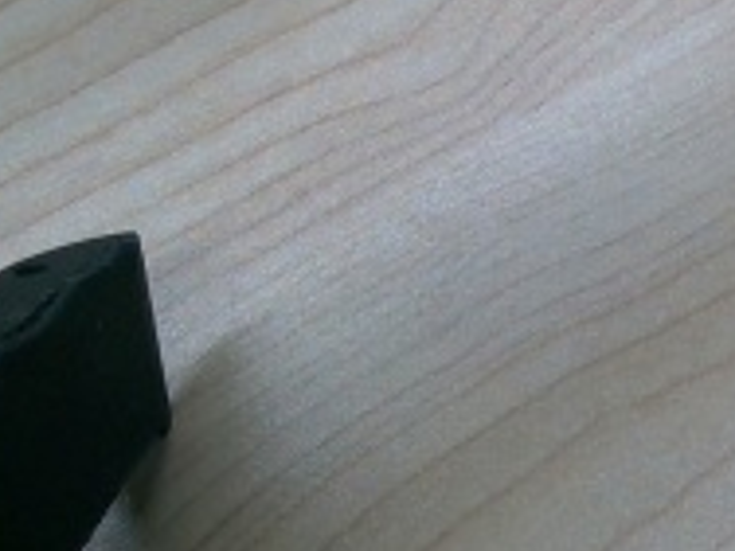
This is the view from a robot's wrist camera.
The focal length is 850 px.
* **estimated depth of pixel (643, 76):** 11 cm.
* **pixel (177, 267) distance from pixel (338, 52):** 4 cm.
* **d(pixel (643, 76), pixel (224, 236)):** 6 cm.
